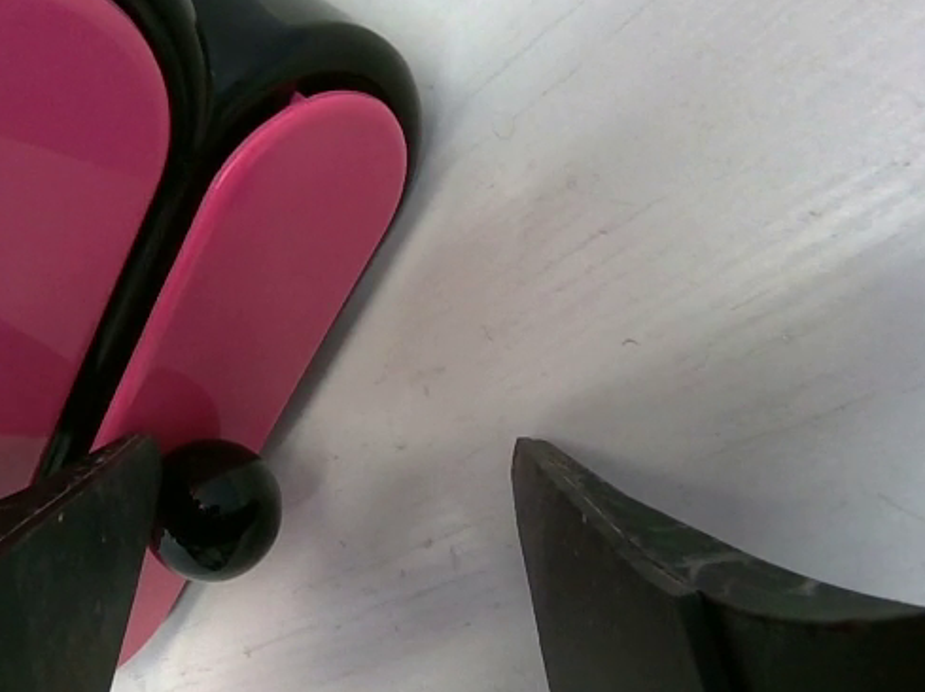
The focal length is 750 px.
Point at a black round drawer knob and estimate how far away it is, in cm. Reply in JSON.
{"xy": [220, 509], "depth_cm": 14.7}
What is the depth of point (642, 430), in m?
0.139
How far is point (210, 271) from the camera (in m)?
0.131
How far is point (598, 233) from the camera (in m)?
0.142
